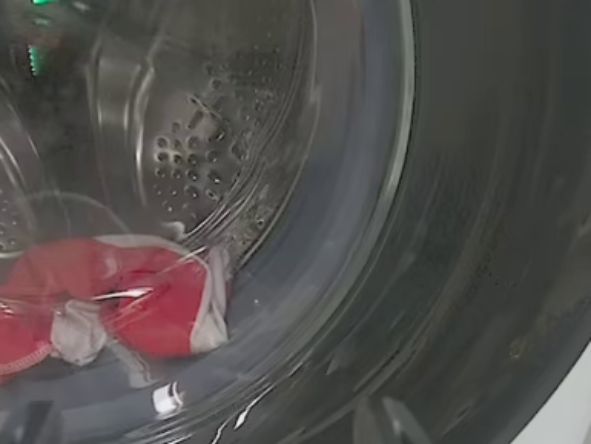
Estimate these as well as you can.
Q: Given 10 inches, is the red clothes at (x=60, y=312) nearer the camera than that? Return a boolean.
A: False
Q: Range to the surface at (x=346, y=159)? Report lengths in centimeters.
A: I'd say 33.4 centimeters.
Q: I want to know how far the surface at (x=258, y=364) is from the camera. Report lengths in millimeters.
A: About 352 millimeters.
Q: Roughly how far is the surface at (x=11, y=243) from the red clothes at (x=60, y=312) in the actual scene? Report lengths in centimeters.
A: About 4.6 centimeters, straight-line.
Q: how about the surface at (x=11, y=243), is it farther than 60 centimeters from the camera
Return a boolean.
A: False
